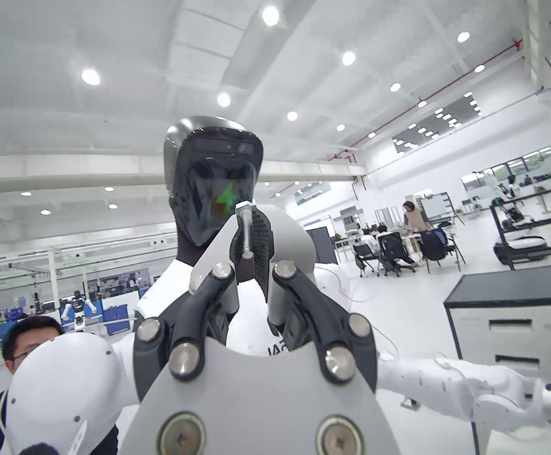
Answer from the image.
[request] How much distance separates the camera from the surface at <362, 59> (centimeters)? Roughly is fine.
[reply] 316
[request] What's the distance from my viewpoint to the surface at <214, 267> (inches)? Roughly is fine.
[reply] 3
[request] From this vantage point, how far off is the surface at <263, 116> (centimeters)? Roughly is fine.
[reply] 391
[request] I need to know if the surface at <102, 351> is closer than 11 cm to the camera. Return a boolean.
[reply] False
